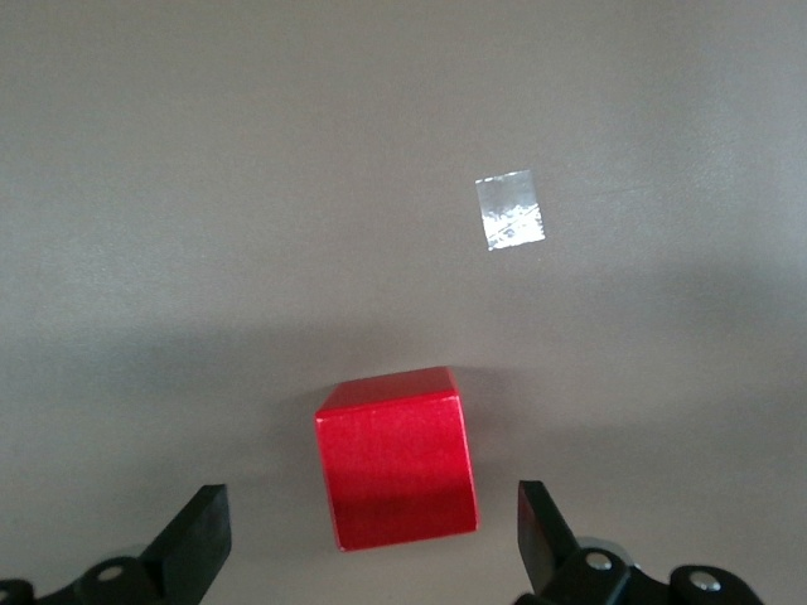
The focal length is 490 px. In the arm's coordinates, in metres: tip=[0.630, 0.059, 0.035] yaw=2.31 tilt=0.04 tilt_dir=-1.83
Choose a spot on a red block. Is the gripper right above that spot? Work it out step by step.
Red block: at (397, 455)
Where the gripper would land: (376, 492)
Gap right in the image: about 0.007 m
Gap up in the image: about 0.014 m
Image right, in the arm's axes = (cos(yaw), sin(yaw)) = (cos(2.31), sin(2.31)) = (-0.674, 0.739)
Image up, in the arm's axes = (-sin(yaw), cos(yaw)) = (-0.739, -0.674)
Move = gap right * image right + gap up * image up = 0.007 * (-0.674, 0.739) + 0.014 * (-0.739, -0.674) = (-0.015, -0.004) m
Goal = tip + move = (0.630, 0.059) + (-0.015, -0.004) = (0.615, 0.055) m
Length of the move = sqrt((-0.015)^2 + (-0.004)^2) = 0.016 m
Lined up (within 0.02 m)? 0.016 < 0.02, so yes
